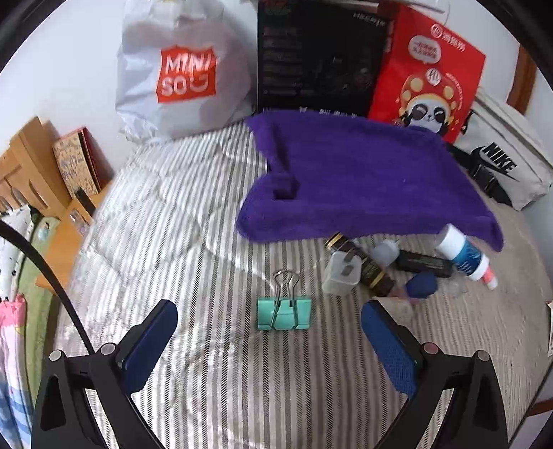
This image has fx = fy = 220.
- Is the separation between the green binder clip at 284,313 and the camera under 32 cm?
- yes
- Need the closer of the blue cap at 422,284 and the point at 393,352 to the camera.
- The point at 393,352, it seems.
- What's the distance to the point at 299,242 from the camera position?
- Looks like 21.3 cm.
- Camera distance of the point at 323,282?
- Roughly 18.1 cm.
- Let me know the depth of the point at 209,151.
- Around 30.5 cm.
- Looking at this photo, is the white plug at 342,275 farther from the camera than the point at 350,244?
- no
